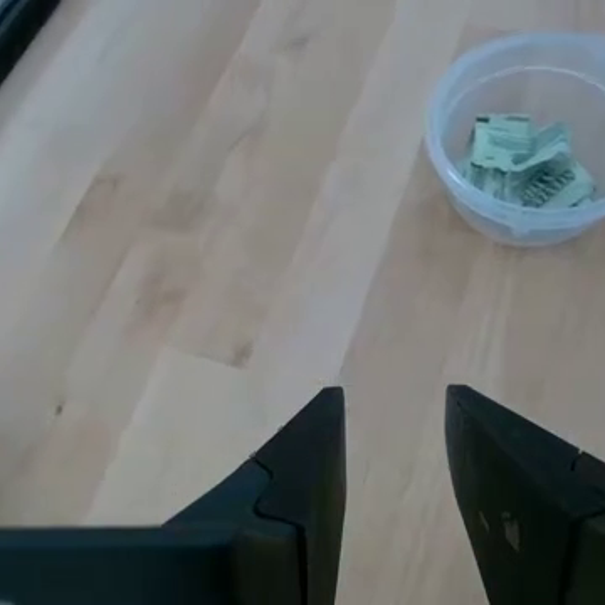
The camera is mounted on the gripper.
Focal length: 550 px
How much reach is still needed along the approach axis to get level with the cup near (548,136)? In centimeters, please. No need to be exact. About 20 centimeters.
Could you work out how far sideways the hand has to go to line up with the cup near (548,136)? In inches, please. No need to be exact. Right 4 inches.
